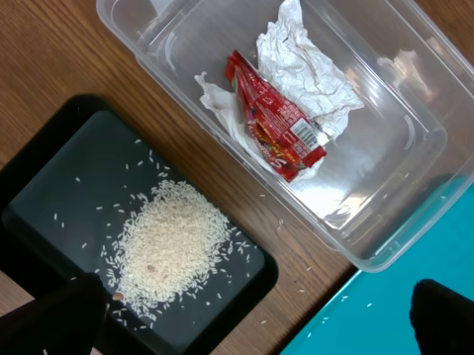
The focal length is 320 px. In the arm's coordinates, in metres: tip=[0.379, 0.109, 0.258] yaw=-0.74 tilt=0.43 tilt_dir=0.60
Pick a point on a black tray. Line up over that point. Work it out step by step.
Black tray: at (83, 147)
Going straight down, the gripper lands at: (234, 199)
Offset right in the picture ≈ -0.159 m
Offset up in the picture ≈ 0.055 m
Picture right, in the arm's axes = (cos(yaw), sin(yaw)) = (cos(-0.74), sin(-0.74)) = (0.738, -0.674)
Picture up, in the arm's axes = (-sin(yaw), cos(yaw)) = (0.674, 0.738)
Move = offset right · picture right + offset up · picture up = -0.159 · (0.738, -0.674) + 0.055 · (0.674, 0.738) = (-0.080, 0.148) m
New position = tip + move = (0.379, 0.109) + (-0.080, 0.148) = (0.299, 0.257) m
Distance to move = √((-0.080)² + 0.148²) = 0.168 m
Already lined up (within 0.02 m)? 0.168 ≥ 0.02, so no
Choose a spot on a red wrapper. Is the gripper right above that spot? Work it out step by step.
Red wrapper: at (283, 132)
Going straight down, the gripper lands at: (234, 199)
Offset right in the picture ≈ 0.047 m
Offset up in the picture ≈ 0.070 m
Picture right, in the arm's axes = (cos(yaw), sin(yaw)) = (cos(-0.74), sin(-0.74)) = (0.738, -0.674)
Picture up, in the arm's axes = (-sin(yaw), cos(yaw)) = (0.674, 0.738)
Move = offset right · picture right + offset up · picture up = 0.047 · (0.738, -0.674) + 0.070 · (0.674, 0.738) = (0.082, 0.020) m
New position = tip + move = (0.379, 0.109) + (0.082, 0.020) = (0.461, 0.129) m
Distance to move = √(0.082² + 0.020²) = 0.084 m
Lined up (within 0.02 m)? 0.084 ≥ 0.02, so no
